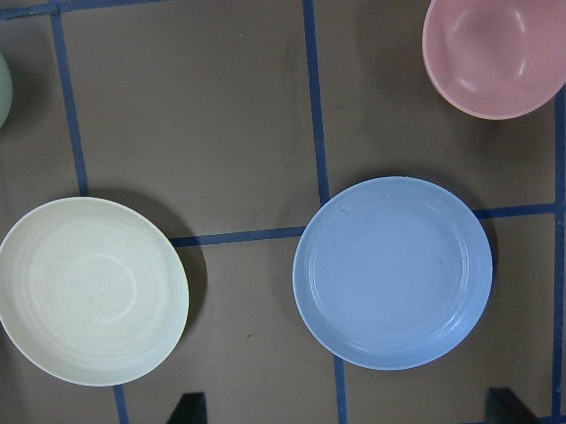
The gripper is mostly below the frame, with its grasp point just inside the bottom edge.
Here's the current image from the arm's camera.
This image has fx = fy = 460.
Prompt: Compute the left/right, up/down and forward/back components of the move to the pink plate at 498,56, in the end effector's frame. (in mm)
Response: 169 mm to the right, then 205 mm up, then 296 mm forward

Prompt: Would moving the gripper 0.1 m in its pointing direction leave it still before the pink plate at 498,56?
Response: yep

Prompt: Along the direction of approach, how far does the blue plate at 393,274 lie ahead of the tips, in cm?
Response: 32.2 cm

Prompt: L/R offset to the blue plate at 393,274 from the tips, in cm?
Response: 7.6 cm to the right

